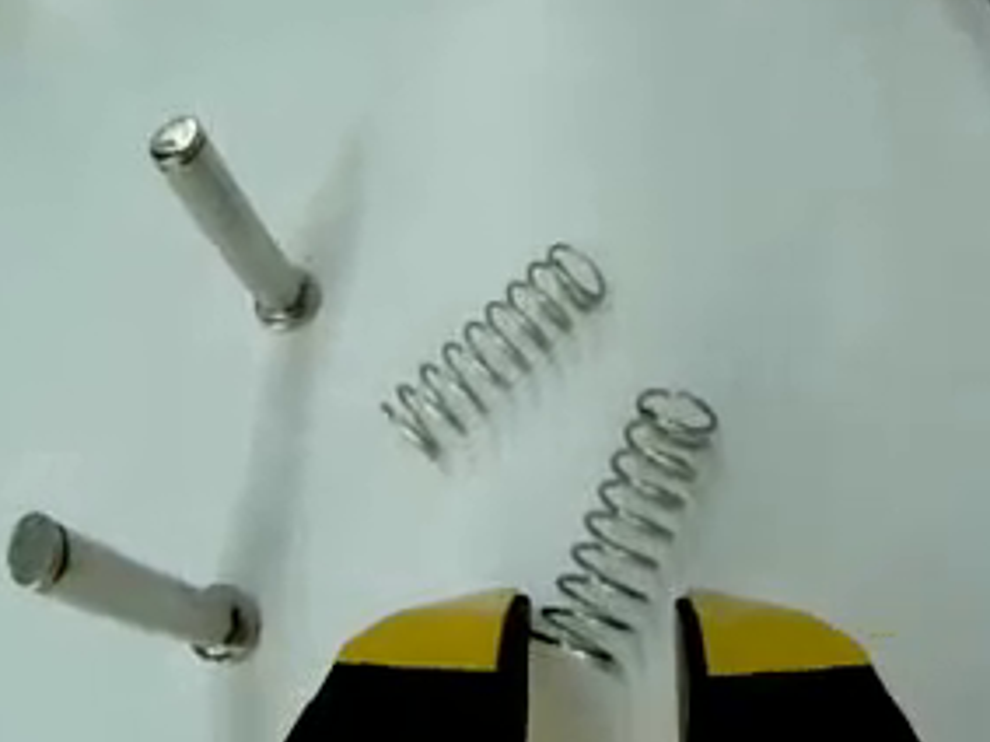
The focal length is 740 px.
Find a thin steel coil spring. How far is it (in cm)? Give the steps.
Position in the image: (627, 516)
Edge pixels: (592, 505), (677, 545)
Size in the image = √((677 − 592)² + (545 − 505)²) = 94 px
Real size ≈ 1.8 cm
Depth = focal length × real size / size in the image = 740 × 1.8 / 94 = 14.2 cm
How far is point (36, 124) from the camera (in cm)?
23.2
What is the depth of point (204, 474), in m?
0.146
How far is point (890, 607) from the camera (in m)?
0.119
